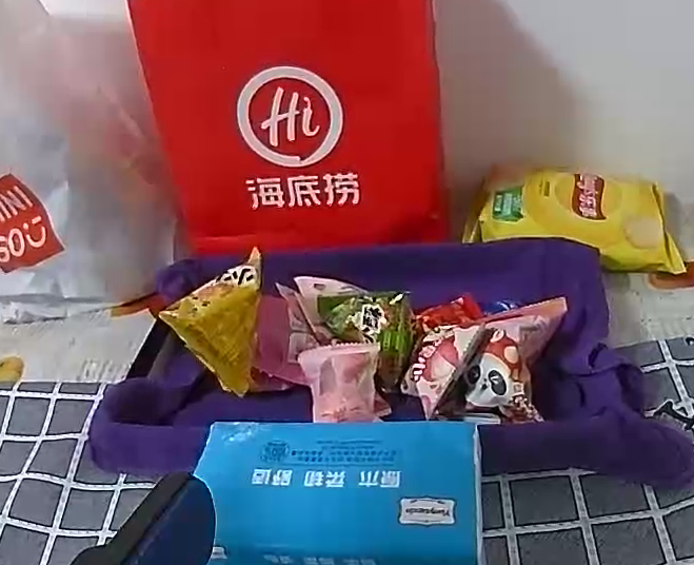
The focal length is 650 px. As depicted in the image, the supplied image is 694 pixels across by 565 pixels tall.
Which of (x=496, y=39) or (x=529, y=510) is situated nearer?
(x=529, y=510)

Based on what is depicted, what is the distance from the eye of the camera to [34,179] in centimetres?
50.4

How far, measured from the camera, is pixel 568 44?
0.530 m

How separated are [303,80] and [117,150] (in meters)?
0.189

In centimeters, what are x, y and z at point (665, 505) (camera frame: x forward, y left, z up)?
(32.7, -17.8, -13.0)

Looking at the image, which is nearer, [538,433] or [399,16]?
[538,433]

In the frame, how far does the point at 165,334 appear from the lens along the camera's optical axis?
0.511 m

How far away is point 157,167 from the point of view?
0.592 m

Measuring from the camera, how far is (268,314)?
1.445 feet

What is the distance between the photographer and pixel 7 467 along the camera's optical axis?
43.7cm

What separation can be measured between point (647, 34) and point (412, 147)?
0.246 metres

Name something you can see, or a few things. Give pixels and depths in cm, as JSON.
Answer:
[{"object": "snacks", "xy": [364, 357], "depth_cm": 41.0}, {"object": "tissue pack", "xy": [348, 514], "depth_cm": 30.3}]

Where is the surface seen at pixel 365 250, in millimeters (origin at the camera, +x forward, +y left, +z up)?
(541, -16, 26)

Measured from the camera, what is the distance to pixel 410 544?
286mm

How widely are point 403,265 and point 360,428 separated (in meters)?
0.213

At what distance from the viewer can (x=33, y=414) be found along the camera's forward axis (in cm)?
47.3

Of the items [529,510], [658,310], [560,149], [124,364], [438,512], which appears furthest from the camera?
[560,149]

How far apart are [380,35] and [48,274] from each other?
36.3 cm
